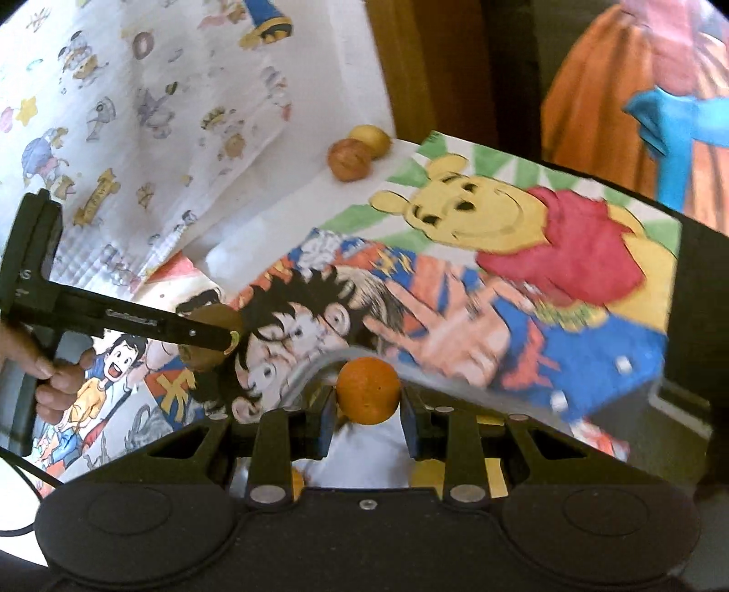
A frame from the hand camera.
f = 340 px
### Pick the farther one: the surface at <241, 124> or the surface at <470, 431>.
The surface at <241, 124>, by depth.

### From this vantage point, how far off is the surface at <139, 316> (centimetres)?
I'd estimate 18.7 cm.

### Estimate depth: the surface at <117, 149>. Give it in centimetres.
The camera is 25.4 cm from the surface at <117, 149>.

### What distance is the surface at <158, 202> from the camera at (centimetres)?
It's roughly 33.1 cm from the lens.

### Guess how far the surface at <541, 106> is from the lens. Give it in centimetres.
Around 47.3 cm.

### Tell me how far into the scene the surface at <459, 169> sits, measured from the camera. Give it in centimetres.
Looks like 40.6 cm.

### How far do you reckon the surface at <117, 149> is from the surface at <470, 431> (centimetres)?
Roughly 39.4 cm in a straight line.

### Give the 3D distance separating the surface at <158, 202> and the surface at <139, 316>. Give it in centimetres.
I get 21.8 cm.

